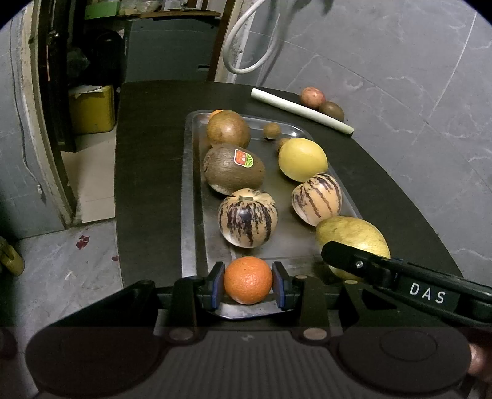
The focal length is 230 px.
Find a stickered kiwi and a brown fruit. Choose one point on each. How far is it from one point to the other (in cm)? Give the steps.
Stickered kiwi: at (233, 169), depth ≈ 20.8 cm
Brown fruit: at (228, 129), depth ≈ 25.1 cm
Difference across the image ≈ 5.7 cm
Depth difference = 25.1 − 20.8 = 4.3 cm
Distance = √(difference across the image² + depth difference²) = √(5.7² + 4.3²) = 7.1 cm
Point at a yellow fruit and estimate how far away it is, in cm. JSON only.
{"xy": [303, 159], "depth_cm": 25.6}
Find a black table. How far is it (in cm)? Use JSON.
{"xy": [147, 153], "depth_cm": 25.6}
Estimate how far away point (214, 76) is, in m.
0.79
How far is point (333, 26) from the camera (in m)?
0.42
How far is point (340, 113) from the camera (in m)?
0.47
